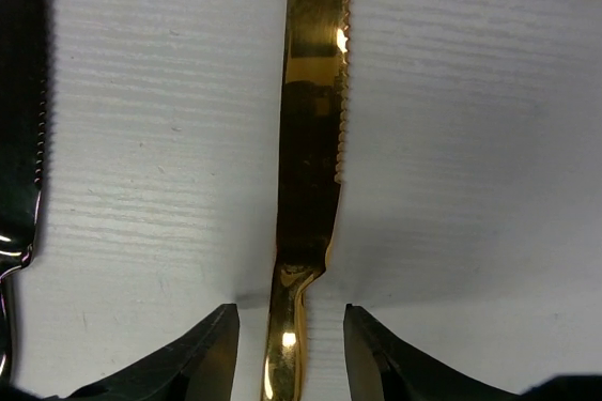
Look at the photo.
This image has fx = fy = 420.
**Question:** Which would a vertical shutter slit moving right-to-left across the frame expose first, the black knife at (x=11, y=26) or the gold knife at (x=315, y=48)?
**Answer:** the gold knife

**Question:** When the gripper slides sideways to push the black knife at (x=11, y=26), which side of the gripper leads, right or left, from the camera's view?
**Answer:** left

